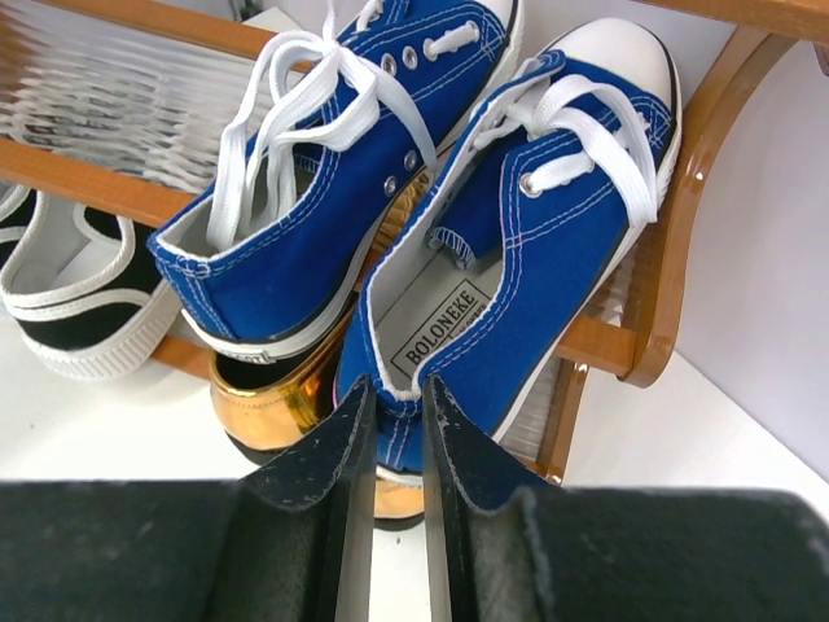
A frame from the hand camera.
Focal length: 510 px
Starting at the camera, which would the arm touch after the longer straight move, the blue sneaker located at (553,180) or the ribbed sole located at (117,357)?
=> the ribbed sole
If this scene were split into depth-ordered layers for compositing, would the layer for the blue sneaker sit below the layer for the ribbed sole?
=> no
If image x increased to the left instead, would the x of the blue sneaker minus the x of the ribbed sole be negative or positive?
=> negative
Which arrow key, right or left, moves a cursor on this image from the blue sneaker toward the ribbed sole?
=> left
